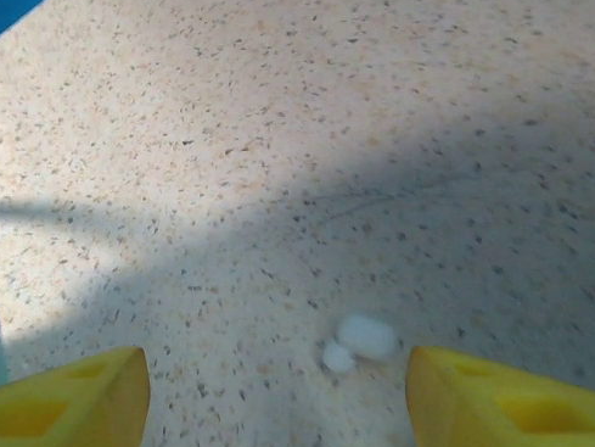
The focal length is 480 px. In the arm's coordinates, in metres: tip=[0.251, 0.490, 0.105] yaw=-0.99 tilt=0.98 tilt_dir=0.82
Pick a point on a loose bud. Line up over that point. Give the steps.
Loose bud: at (359, 344)
Spot straight below the gripper: (362, 403)
Gap right in the image ≈ 0.002 m
Gap up in the image ≈ 0.020 m
Image right, in the arm's axes = (cos(yaw), sin(yaw)) = (cos(-0.99), sin(-0.99)) = (0.549, -0.836)
Image up, in the arm's axes = (-sin(yaw), cos(yaw)) = (0.836, 0.549)
Move = gap right × image right + gap up × image up = 0.002 × (0.549, -0.836) + 0.020 × (0.836, 0.549) = (0.018, 0.009) m
Target = tip + move = (0.251, 0.490) + (0.018, 0.009) = (0.269, 0.499) m
Length of the move = √(0.018² + 0.009²) = 0.02012 m
Already lined up (within 0.02 m)? 0.02012 ≥ 0.02, so no
